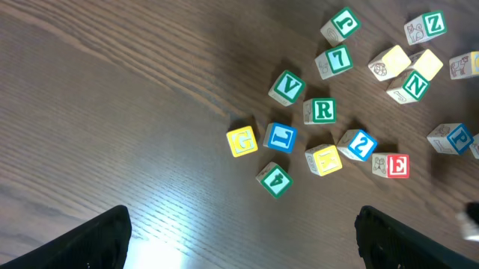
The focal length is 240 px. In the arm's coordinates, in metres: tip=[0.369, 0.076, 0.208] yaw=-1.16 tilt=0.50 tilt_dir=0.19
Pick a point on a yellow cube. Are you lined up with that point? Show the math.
Yellow cube: at (242, 140)
Spot straight below the gripper: (220, 165)
Gap right in the image ≈ 0.024 m
Gap up in the image ≈ 0.032 m
Image right, in the arm's axes = (cos(yaw), sin(yaw)) = (cos(-1.16), sin(-1.16)) = (0.399, -0.917)
Image up, in the arm's axes = (-sin(yaw), cos(yaw)) = (0.917, 0.399)
Move = gap right × image right + gap up × image up = 0.024 × (0.399, -0.917) + 0.032 × (0.917, 0.399) = (0.039, -0.009) m
Goal = tip + move = (0.369, 0.076) + (0.039, -0.009) = (0.408, 0.067) m
Length of the move = √(0.039² + (-0.009)²) = 0.040 m
Lined up (within 0.02 m)? 0.040 ≥ 0.02, so no
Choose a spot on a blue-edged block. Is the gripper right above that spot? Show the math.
Blue-edged block: at (280, 137)
Spot straight below the gripper: (220, 165)
Gap right in the image ≈ 0.068 m
Gap up in the image ≈ 0.037 m
Image right, in the arm's axes = (cos(yaw), sin(yaw)) = (cos(-1.16), sin(-1.16)) = (0.399, -0.917)
Image up, in the arm's axes = (-sin(yaw), cos(yaw)) = (0.917, 0.399)
Move = gap right × image right + gap up × image up = 0.068 × (0.399, -0.917) + 0.037 × (0.917, 0.399) = (0.061, -0.048) m
Goal = tip + move = (0.369, 0.076) + (0.061, -0.048) = (0.430, 0.028) m
Length of the move = √(0.061² + (-0.048)²) = 0.078 m
Lined up (within 0.02 m)? 0.078 ≥ 0.02, so no
